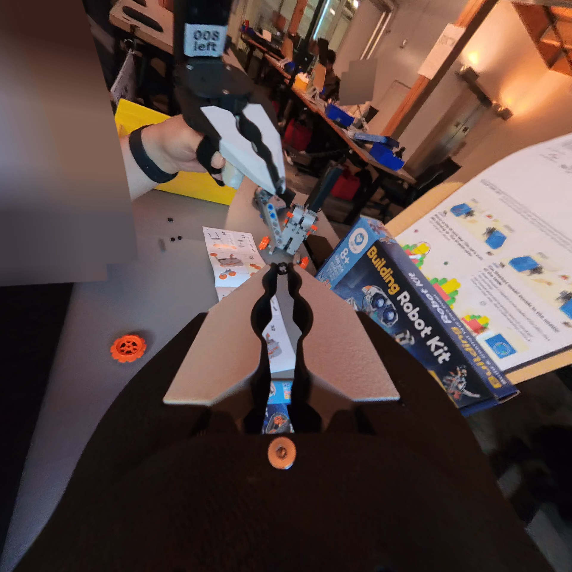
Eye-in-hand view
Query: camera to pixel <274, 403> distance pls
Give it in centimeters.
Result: 37.1 cm.
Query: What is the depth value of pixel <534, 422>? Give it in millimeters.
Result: 1896 mm.
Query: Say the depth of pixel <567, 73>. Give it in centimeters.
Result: 497.5 cm.
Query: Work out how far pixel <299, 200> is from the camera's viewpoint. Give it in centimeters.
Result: 91.0 cm.
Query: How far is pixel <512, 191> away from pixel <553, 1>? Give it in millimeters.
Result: 5605 mm.
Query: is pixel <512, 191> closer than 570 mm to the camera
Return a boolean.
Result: True
